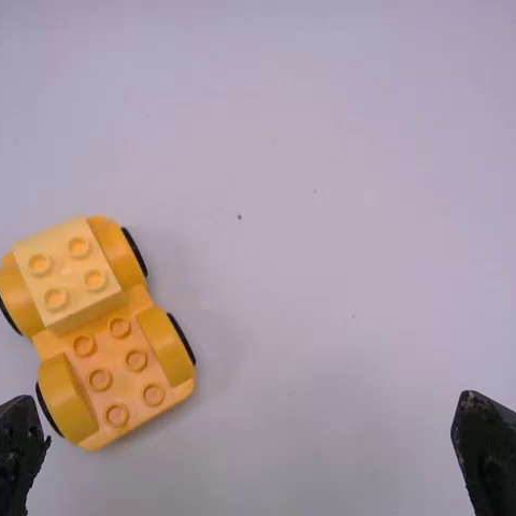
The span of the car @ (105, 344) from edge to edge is 51 mm.
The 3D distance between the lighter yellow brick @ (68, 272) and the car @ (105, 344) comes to 34 mm.
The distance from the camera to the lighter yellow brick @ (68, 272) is 167 mm.
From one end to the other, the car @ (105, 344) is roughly 89 mm.
